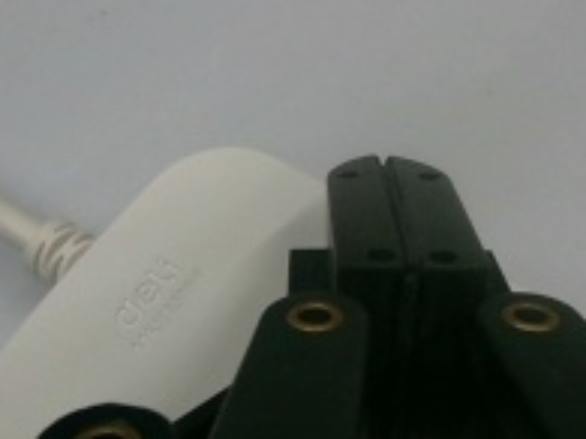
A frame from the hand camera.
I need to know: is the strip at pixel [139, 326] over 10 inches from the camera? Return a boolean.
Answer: false
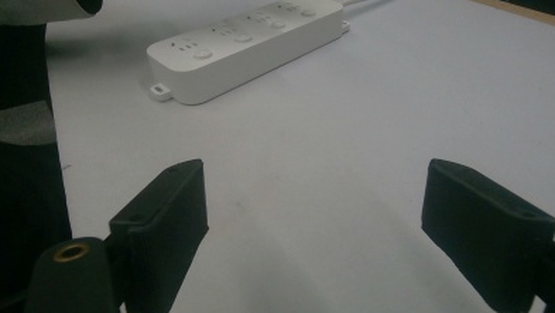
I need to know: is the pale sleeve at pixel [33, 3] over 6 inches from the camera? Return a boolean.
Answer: true
